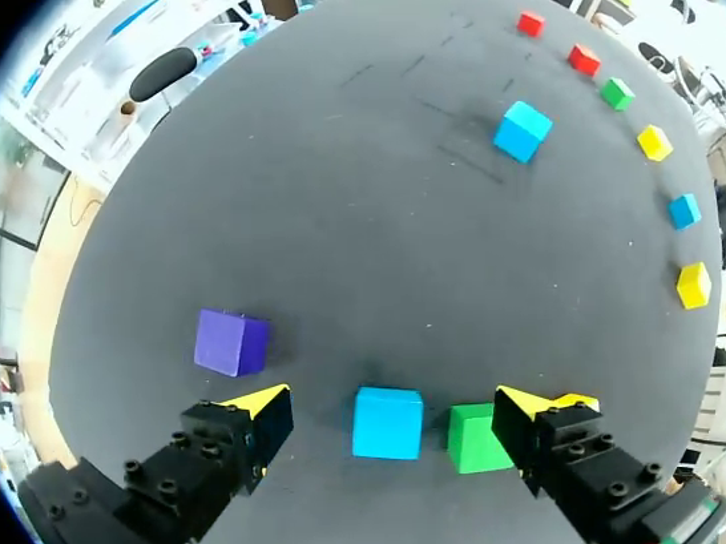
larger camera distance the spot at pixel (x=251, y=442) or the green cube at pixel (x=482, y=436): The green cube at pixel (x=482, y=436)
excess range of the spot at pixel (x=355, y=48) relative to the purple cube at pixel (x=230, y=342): 9.5 centimeters
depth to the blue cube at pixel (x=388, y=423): 11.0 centimeters
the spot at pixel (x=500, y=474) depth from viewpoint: 12.3 centimeters
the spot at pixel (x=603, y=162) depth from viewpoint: 17.0 centimeters
